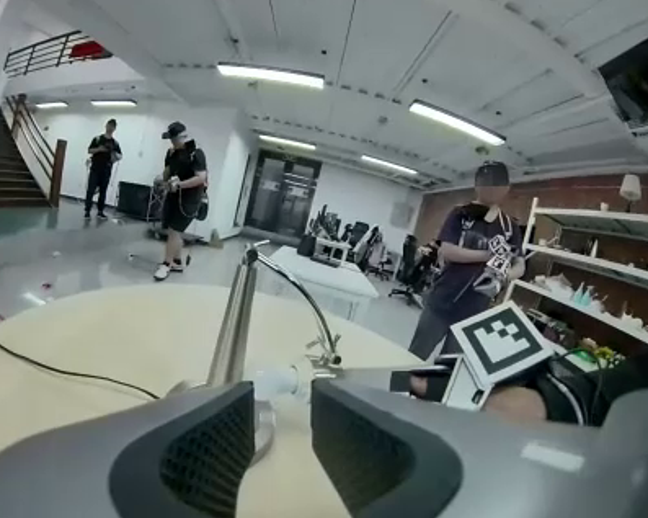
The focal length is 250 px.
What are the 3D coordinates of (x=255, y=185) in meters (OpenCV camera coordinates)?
(-1.365, -1.510, 4.759)

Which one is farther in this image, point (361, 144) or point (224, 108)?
point (361, 144)

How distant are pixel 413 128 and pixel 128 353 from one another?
4.65 metres

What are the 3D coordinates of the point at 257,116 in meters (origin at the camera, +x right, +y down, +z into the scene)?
(-1.330, -3.027, 4.666)

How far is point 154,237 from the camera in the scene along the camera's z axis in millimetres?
3828

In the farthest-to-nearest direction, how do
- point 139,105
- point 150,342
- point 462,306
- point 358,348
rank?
1. point 139,105
2. point 462,306
3. point 358,348
4. point 150,342

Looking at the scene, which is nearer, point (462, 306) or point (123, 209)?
point (462, 306)

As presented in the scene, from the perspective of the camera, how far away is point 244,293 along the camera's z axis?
0.788 feet

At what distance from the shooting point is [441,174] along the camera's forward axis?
5162 millimetres

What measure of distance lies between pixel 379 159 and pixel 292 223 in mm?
2177

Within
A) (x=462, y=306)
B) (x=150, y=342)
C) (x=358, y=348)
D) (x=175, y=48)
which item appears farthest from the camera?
(x=175, y=48)

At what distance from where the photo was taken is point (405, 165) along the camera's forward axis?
5153 mm

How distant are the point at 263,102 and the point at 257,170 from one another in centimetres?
143.2

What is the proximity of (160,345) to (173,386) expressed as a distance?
11.8 centimetres

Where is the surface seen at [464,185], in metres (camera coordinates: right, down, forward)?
(2.868, -1.474, 4.705)

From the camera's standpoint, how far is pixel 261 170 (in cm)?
472.2

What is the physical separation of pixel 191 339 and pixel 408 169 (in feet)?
17.27

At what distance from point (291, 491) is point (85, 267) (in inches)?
123.98

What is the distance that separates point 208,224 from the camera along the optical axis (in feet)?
14.26

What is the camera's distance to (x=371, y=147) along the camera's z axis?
5002 mm

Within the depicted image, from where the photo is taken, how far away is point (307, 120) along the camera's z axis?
4.56 metres

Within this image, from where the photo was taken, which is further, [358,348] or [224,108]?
[224,108]

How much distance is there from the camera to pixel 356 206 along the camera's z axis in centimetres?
493.6
